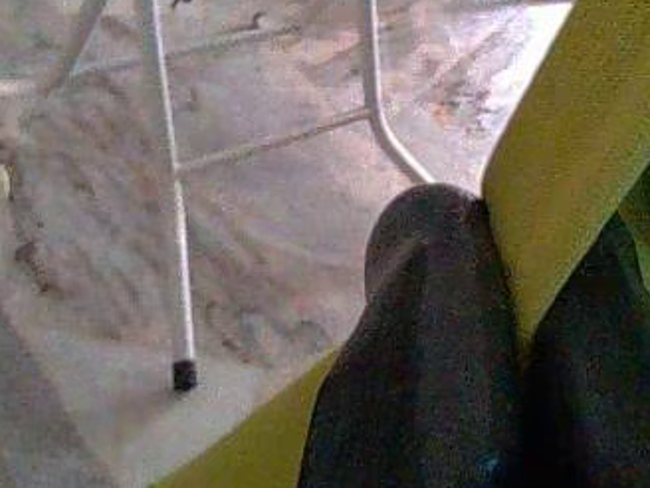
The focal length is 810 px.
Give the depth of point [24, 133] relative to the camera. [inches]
It's 44.8 inches away.
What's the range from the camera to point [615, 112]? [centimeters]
That's 6.5 centimeters.
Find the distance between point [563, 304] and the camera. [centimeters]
Maybe 6.6 centimeters.
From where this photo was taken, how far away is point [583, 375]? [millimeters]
Roughly 60 millimeters from the viewpoint.
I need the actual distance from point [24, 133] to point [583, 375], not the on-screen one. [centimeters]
Best guess: 116.7 centimeters.
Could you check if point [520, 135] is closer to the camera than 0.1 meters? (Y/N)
Y
